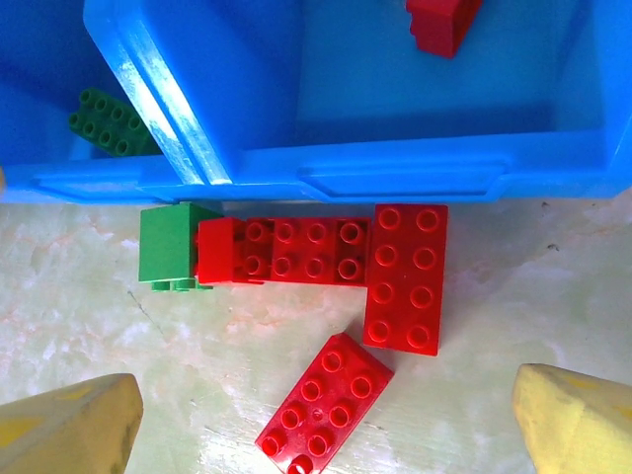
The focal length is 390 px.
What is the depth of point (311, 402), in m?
0.17
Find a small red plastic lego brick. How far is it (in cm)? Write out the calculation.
Position in the image: (346, 379)
Endpoints: (294, 388), (352, 430)
Apparent span = sqrt((352 - 294)**2 + (430 - 388)**2) = 72 px
True span ~ 3.1 cm
Depth = focal length * true span / apparent span = 390 * 3.1 / 72 = 16.8 cm
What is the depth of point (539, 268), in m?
0.17
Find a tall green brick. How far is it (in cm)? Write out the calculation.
Position in the image: (170, 226)
Endpoints: (178, 290), (181, 203)
Apparent span = sqrt((181 - 178)**2 + (290 - 203)**2) = 87 px
True span ~ 4.4 cm
Depth = focal length * true span / apparent span = 390 * 4.4 / 87 = 19.7 cm
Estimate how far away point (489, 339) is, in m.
0.17
